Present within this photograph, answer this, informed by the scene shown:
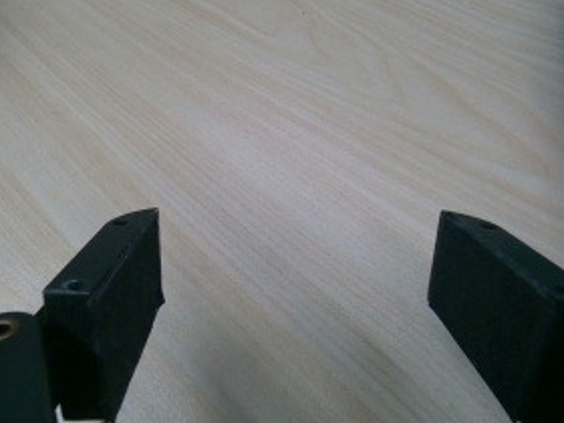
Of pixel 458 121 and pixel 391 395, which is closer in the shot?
pixel 391 395

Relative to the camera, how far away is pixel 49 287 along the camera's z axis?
0.06m

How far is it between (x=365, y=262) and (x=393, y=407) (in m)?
0.04

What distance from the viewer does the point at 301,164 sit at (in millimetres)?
157

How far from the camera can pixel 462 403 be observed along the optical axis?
11.4cm

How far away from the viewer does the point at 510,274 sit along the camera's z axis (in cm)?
7.6

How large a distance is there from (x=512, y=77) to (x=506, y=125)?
0.095 ft

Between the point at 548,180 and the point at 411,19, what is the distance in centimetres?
9.9

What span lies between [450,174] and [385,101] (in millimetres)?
40

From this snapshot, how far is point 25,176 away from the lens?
0.15 m

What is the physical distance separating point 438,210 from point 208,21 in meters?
0.14

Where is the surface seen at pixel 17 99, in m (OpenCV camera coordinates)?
(-0.112, -0.047, 0.175)

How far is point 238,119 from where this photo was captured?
17.0cm

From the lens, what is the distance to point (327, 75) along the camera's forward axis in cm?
18.4

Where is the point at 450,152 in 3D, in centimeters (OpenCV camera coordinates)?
(6.0, -2.1, 16.1)

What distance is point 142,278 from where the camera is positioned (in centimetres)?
8.4

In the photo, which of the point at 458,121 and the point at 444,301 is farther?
the point at 458,121

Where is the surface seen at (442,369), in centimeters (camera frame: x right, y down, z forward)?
(4.2, 4.2, 11.8)

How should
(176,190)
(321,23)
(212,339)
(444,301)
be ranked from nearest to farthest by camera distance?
1. (444,301)
2. (212,339)
3. (176,190)
4. (321,23)

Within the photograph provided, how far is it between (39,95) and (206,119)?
0.243 ft

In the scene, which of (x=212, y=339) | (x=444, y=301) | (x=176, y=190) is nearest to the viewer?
(x=444, y=301)

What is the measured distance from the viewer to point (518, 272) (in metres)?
0.07

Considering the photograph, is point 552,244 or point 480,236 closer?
point 480,236
